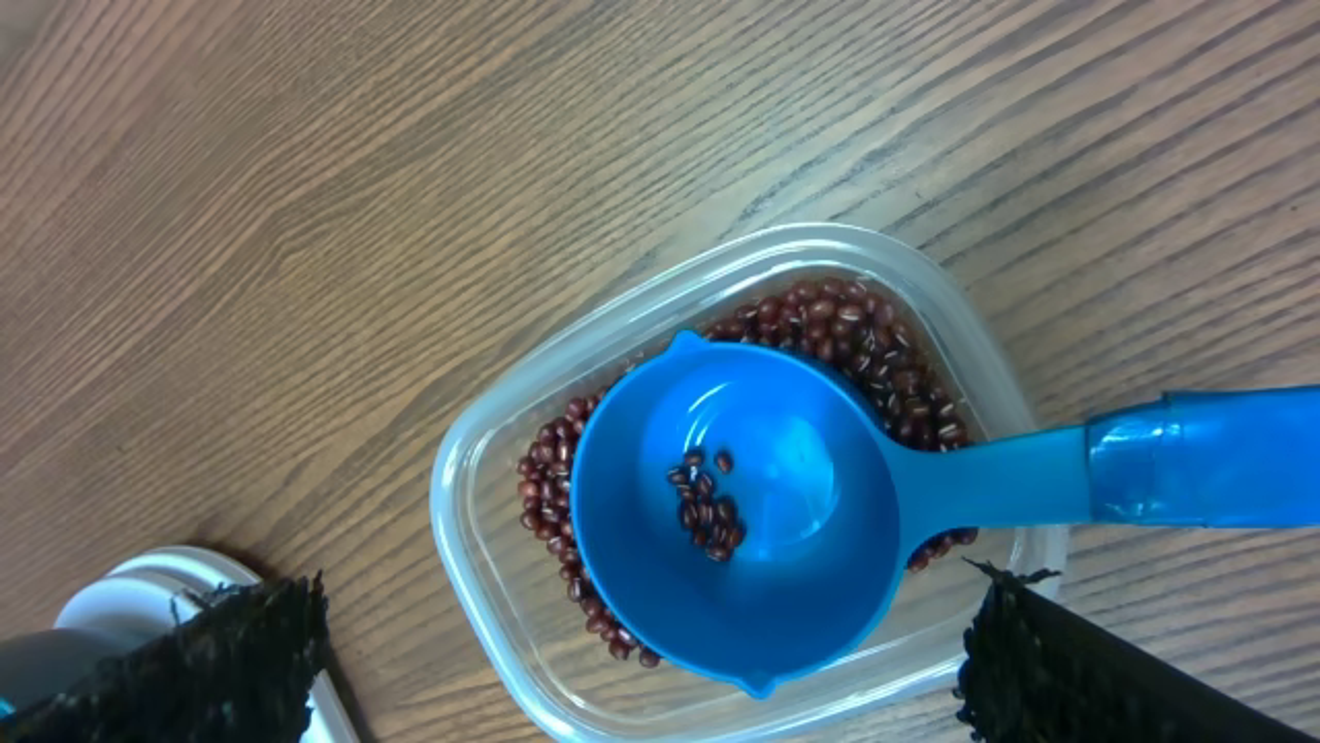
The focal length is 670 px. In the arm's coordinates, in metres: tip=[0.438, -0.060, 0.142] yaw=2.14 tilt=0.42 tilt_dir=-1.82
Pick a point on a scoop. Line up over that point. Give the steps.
Scoop: pixel (735, 514)
Going straight down, the gripper lands at: (767, 436)
Gap right in the picture ≈ -0.009 m
Gap up in the picture ≈ -0.026 m
Picture right, in the arm's axes = (cos(yaw), sin(yaw)) = (cos(2.14), sin(2.14)) = (-0.539, 0.842)
Picture up, in the arm's axes = (-sin(yaw), cos(yaw)) = (-0.842, -0.539)
Move = gap right × picture right + gap up × picture up = -0.009 × (-0.539, 0.842) + (-0.026) × (-0.842, -0.539) = (0.027, 0.006) m
Goal = tip + move = (0.438, -0.060) + (0.027, 0.006) = (0.465, -0.054) m
Length of the move = √(0.027² + 0.006²) = 0.028 m
Lined up already (within 0.02 m)? 0.028 ≥ 0.02, so no
